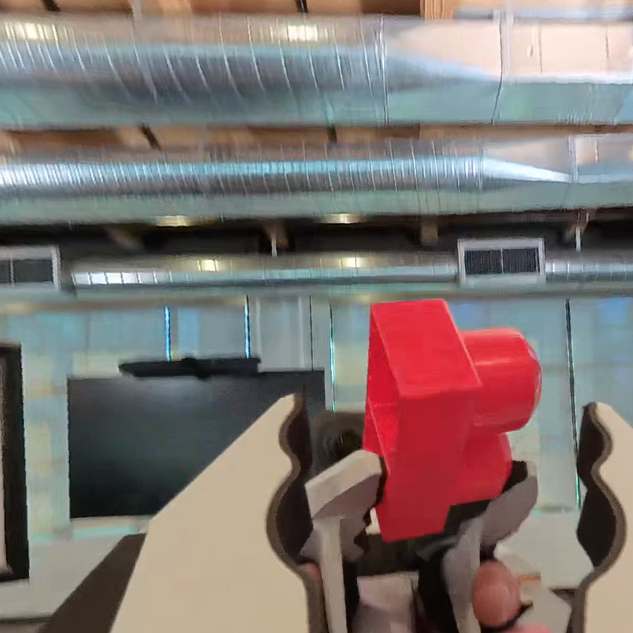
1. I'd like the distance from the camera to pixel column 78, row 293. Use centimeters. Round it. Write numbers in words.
Five hundred twenty-eight centimetres.
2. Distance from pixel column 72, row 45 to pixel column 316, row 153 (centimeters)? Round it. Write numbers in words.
One hundred seventeen centimetres.
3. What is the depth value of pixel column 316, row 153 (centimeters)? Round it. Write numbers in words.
Three hundred sixty-five centimetres.
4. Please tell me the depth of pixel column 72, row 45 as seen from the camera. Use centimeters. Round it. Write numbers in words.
Three hundred nine centimetres.
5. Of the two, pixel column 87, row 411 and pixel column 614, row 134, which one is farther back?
Pixel column 87, row 411.
